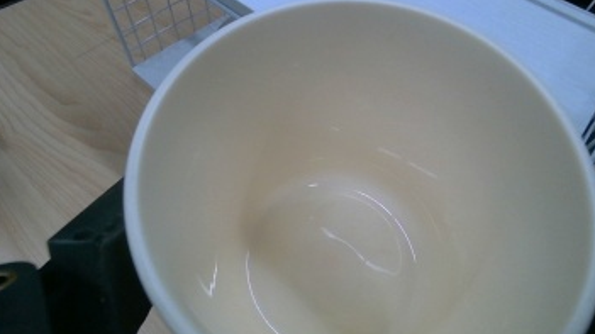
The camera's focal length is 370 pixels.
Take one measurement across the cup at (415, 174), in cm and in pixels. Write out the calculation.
Real span ≈ 8.6 cm
Edges: (126, 174), (594, 174)
Span in the image = 594 − 126 = 468 px
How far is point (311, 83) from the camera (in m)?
0.105
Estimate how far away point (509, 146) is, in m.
0.087
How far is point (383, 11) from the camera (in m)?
0.090
